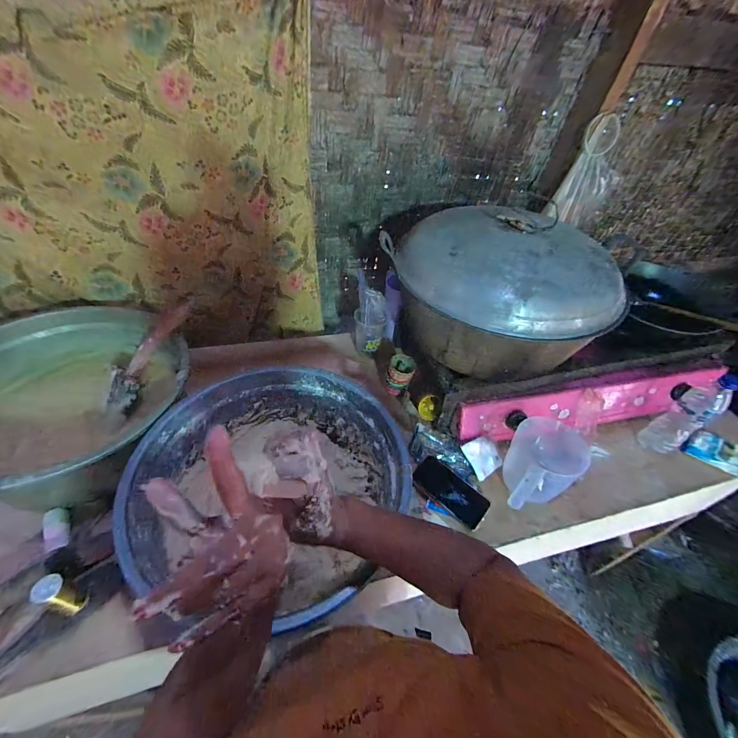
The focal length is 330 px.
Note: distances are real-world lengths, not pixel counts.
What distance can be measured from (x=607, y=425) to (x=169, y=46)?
45.69 inches

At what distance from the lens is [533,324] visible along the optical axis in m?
0.545

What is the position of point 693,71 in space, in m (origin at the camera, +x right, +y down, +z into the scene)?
(0.881, -0.809, 0.900)

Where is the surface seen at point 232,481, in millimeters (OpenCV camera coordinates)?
(-91, 75, 221)

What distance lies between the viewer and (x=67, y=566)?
1.631 ft

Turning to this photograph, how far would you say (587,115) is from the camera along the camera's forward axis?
85.4cm

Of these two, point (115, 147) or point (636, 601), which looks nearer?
point (115, 147)

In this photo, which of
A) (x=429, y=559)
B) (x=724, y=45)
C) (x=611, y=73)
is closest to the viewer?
(x=429, y=559)

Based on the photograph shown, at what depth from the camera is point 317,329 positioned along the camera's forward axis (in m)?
1.042

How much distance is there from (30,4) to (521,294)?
82.7 cm

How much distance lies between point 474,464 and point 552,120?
952 mm

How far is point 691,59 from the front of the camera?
2.853ft

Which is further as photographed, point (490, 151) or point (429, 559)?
point (490, 151)

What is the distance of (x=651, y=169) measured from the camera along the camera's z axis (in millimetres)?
1087

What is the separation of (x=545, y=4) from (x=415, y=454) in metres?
1.026

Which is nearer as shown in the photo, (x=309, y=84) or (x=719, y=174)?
(x=309, y=84)

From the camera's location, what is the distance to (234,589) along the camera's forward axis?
22.4 centimetres

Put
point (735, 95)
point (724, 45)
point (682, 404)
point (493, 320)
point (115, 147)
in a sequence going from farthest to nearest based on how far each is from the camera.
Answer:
point (735, 95) > point (724, 45) > point (682, 404) > point (115, 147) > point (493, 320)

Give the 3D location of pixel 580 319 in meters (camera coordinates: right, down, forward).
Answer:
(0.357, -0.084, 0.558)

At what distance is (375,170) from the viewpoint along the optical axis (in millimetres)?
872

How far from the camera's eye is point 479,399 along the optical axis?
0.722 meters

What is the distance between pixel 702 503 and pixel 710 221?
3.848 ft

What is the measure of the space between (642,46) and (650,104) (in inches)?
10.60
